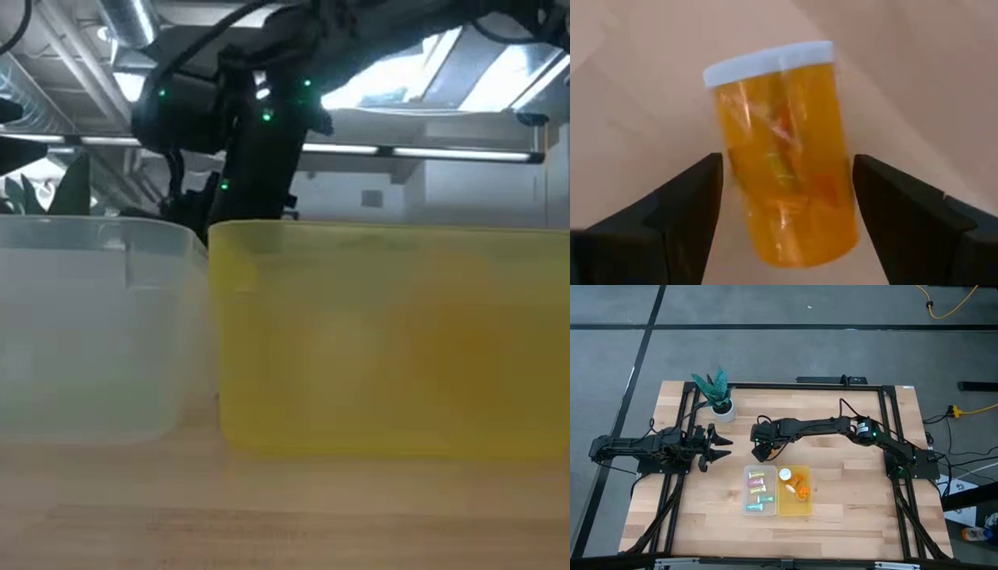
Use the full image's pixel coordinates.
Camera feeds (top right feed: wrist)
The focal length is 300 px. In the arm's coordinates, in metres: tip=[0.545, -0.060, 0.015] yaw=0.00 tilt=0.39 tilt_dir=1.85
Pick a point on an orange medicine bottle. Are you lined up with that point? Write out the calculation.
Orange medicine bottle: at (784, 155)
Where the gripper would land: (791, 169)
Offset right in the image: about -0.002 m
Offset up in the image: about 0.007 m
Image right, in the arm's axes = (cos(yaw), sin(yaw)) = (cos(0.00), sin(0.00)) = (1.000, 0.000)
Image up, in the arm's axes = (-sin(yaw), cos(yaw)) = (0.000, 1.000)
Move = offset right * image right + offset up * image up = -0.002 * (1.000, 0.000) + 0.007 * (0.000, 1.000) = (-0.002, 0.007) m
Goal = tip + move = (0.545, -0.060) + (-0.002, 0.007) = (0.543, -0.053) m
Length of the move = sqrt((-0.002)^2 + 0.007^2) = 0.007 m
Lined up (within 0.02 m)? 0.007 < 0.02, so yes
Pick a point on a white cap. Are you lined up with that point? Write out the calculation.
White cap: at (767, 60)
Where the gripper would land: (791, 169)
Offset right in the image: about -0.007 m
Offset up in the image: about 0.035 m
Image right, in the arm's axes = (cos(yaw), sin(yaw)) = (cos(0.00), sin(0.00)) = (1.000, 0.000)
Image up, in the arm's axes = (-sin(yaw), cos(yaw)) = (0.000, 1.000)
Move = offset right * image right + offset up * image up = -0.007 * (1.000, 0.000) + 0.035 * (0.000, 1.000) = (-0.007, 0.035) m
Goal = tip + move = (0.545, -0.060) + (-0.007, 0.035) = (0.538, -0.025) m
Length of the move = sqrt((-0.007)^2 + 0.035^2) = 0.036 m
Lined up (within 0.02 m)? 0.036 >= 0.02, so no
